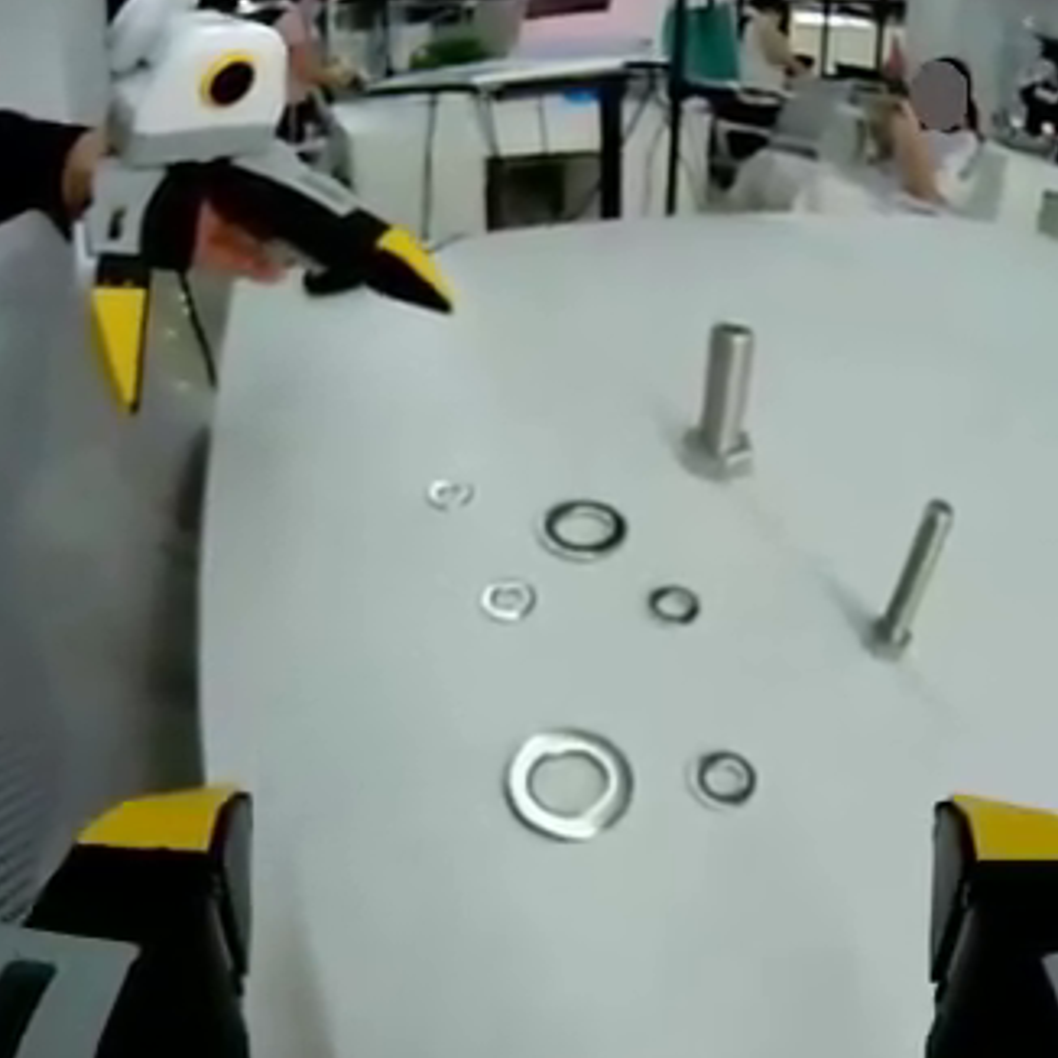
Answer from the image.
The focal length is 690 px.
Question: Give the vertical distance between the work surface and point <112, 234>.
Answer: 0.130 m

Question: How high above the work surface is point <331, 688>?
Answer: 0.000 m

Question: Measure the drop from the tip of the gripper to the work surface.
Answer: 0.048 m

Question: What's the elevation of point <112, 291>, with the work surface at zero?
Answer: 0.109 m

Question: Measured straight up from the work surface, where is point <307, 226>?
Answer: 0.106 m

